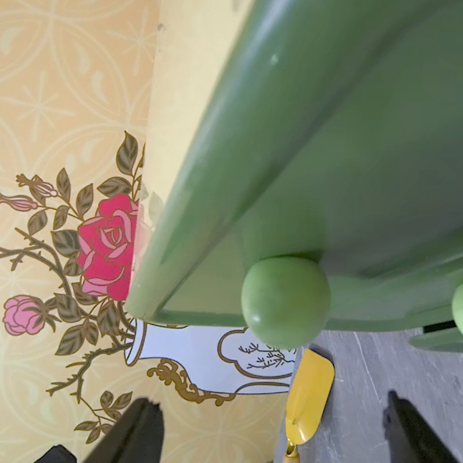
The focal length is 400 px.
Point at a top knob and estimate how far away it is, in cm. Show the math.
Position in the image: (286, 301)
Edges: (240, 303), (330, 303)
Size in pixels = 330 - 240 = 90 px
Real size: about 2.3 cm
Depth = focal length * real size / size in pixels = 400 * 2.3 / 90 = 10.2 cm
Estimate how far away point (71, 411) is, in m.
0.503
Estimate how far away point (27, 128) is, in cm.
46.1
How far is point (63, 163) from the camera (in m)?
0.476
